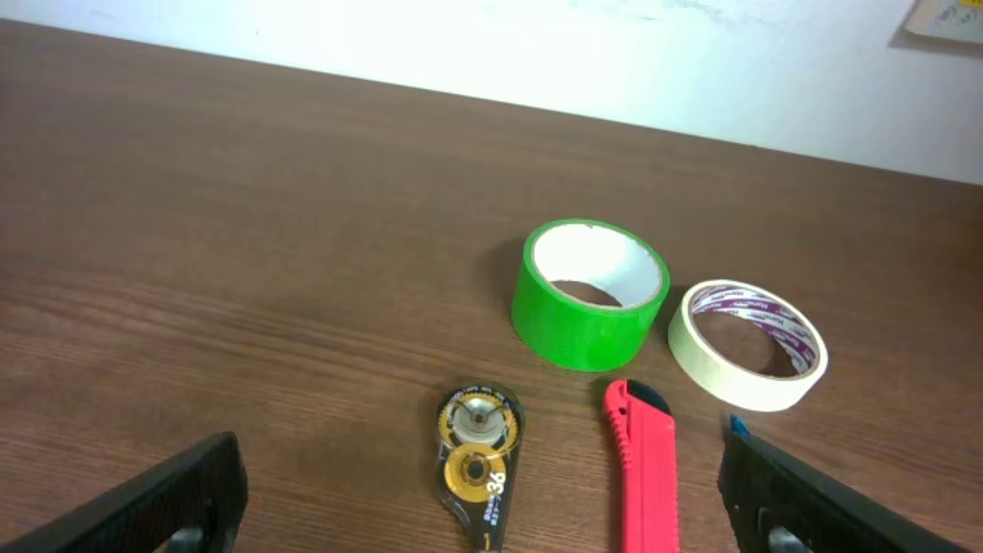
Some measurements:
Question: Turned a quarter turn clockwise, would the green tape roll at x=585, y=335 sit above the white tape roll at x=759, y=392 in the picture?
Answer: Yes

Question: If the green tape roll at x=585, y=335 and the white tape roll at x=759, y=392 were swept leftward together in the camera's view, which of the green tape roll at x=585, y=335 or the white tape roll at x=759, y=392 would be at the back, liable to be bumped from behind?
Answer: The white tape roll

